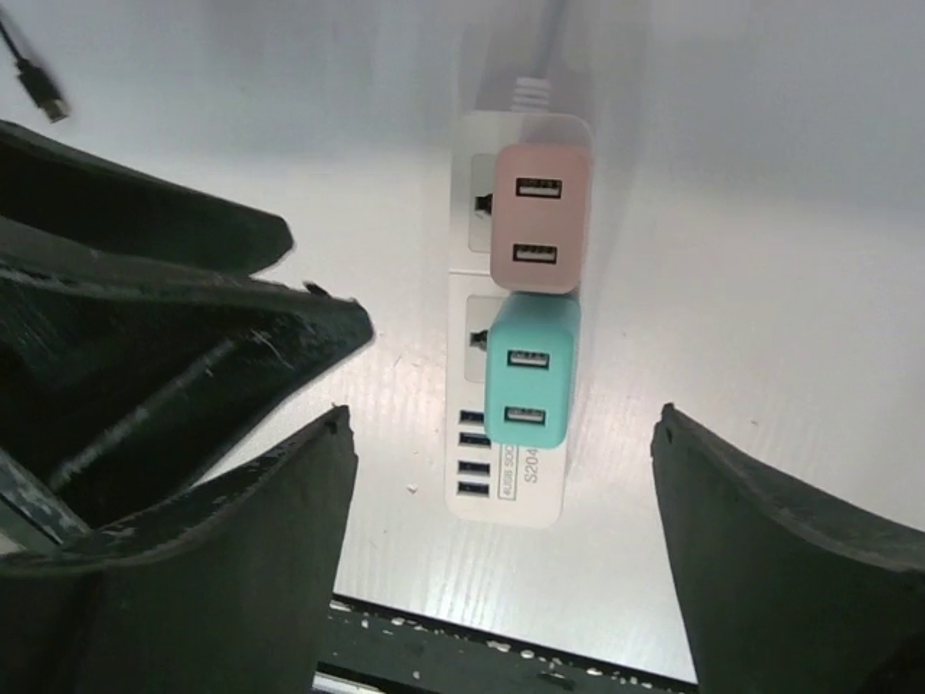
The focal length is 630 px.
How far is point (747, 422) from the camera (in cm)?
25.9
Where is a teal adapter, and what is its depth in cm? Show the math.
Pixel: (534, 333)
Edge pixels: (487, 365), (574, 374)
Span in pixels = sqrt((574 - 487)**2 + (374 - 365)**2) = 87 px
True span ~ 2.6 cm
Distance = focal length * true span / span in pixels = 630 * 2.6 / 87 = 18.8 cm
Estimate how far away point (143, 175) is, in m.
0.17
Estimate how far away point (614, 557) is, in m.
0.29
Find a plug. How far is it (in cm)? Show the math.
Pixel: (542, 172)
Edge pixels: (537, 292), (542, 145)
Span in pixels = sqrt((542 - 537)**2 + (292 - 145)**2) = 147 px
True span ~ 4.0 cm
Distance = focal length * true span / span in pixels = 630 * 4.0 / 147 = 17.1 cm
